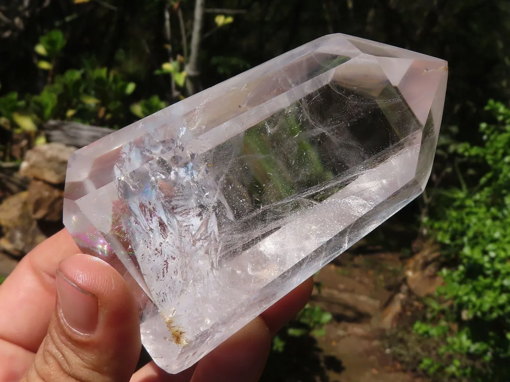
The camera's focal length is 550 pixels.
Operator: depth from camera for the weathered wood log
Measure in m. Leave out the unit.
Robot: 2.3
